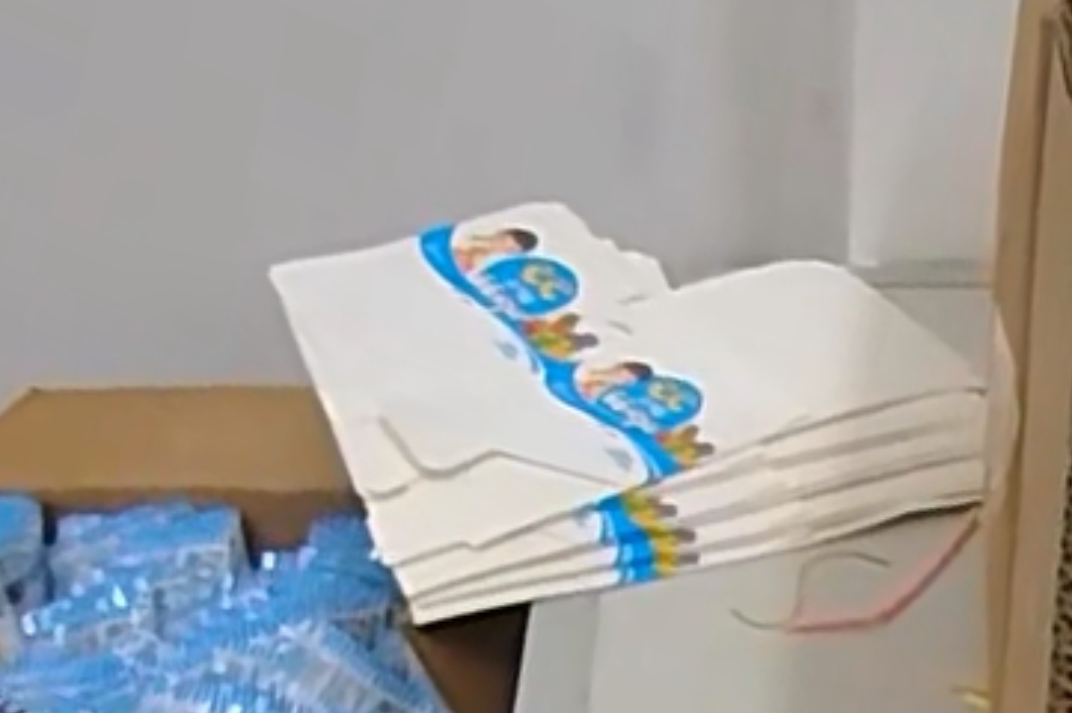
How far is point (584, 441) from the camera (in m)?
0.749
